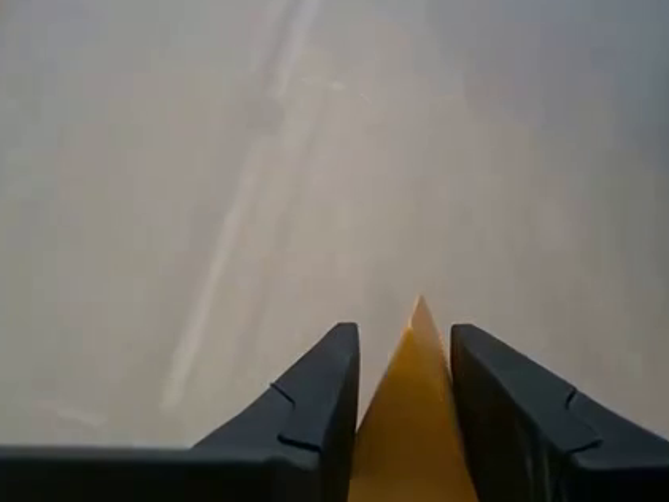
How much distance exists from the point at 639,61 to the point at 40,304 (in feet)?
1.237

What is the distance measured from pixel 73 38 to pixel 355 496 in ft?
1.034

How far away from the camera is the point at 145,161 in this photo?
0.285 meters

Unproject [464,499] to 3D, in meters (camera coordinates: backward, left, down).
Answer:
(-0.089, -0.023, 0.044)

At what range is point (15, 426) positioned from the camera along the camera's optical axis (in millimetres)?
244

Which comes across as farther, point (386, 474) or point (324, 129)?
point (324, 129)

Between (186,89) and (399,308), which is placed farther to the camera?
(186,89)

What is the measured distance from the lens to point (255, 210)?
11.04 inches

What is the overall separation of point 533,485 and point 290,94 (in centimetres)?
27.2

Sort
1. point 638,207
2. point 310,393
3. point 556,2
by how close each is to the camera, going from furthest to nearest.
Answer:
point 556,2, point 638,207, point 310,393

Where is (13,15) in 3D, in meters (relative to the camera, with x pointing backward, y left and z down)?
(-0.308, 0.191, -0.140)

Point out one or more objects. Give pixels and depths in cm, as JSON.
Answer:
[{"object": "yellow block", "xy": [415, 432], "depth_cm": 9.1}]

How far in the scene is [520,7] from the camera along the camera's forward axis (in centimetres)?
32.9

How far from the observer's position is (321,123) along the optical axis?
0.976ft

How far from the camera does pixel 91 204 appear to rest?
277 millimetres

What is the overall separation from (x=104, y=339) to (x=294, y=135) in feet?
0.487

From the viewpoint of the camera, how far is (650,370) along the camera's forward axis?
0.265m

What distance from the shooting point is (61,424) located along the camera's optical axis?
0.803 feet
